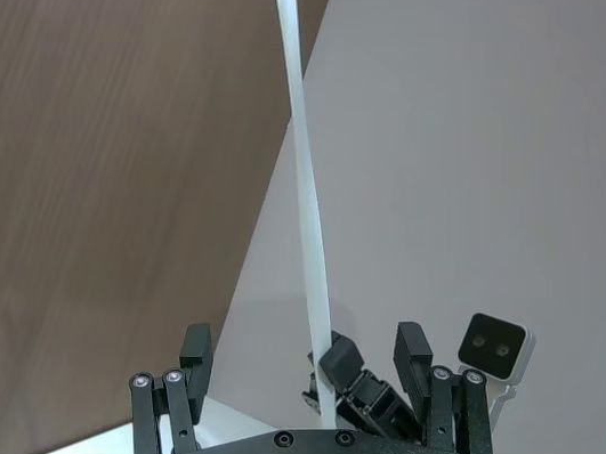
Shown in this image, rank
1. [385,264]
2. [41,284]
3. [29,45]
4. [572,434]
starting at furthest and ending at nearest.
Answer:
[385,264]
[572,434]
[41,284]
[29,45]

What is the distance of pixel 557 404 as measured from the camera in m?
0.547

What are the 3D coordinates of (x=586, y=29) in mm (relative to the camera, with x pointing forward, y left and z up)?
(563, -344, 241)

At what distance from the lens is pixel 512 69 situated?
60.2cm

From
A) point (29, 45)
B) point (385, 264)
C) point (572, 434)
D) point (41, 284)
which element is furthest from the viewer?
point (385, 264)

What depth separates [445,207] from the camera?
635 millimetres

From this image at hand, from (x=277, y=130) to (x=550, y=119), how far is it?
0.414m

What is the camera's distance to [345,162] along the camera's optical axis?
72.3 cm

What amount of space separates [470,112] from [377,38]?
7.58 inches

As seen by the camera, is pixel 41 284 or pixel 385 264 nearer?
pixel 41 284

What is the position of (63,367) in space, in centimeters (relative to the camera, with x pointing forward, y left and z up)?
(48.8, 27.0, -15.9)

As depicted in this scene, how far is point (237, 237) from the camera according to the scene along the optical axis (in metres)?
0.775

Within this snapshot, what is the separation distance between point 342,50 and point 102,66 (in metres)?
0.426

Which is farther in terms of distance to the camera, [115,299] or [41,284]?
[115,299]

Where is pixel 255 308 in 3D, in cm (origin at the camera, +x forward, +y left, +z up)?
(78.9, 8.5, -14.5)

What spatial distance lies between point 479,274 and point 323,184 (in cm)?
27.6

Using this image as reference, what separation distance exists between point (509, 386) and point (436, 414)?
0.181 metres

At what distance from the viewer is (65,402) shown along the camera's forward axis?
509 mm

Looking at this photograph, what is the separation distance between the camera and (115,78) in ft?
1.439

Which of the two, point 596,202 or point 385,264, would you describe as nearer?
point 596,202

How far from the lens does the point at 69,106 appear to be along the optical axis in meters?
0.400

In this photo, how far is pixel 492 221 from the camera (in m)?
0.602

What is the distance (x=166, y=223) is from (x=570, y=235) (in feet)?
1.654
